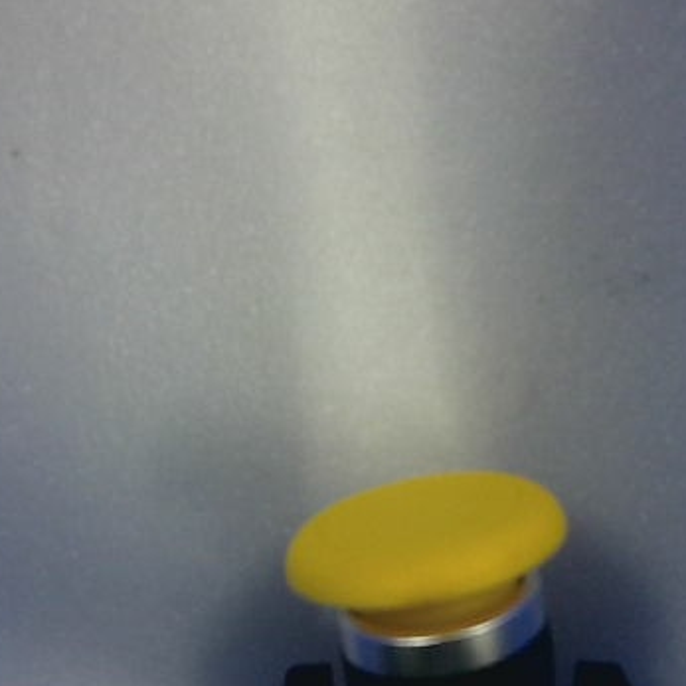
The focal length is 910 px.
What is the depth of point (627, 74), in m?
0.136
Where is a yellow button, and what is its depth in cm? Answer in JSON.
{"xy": [428, 552], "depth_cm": 12.3}
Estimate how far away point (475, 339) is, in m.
0.144
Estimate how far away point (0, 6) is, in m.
0.131
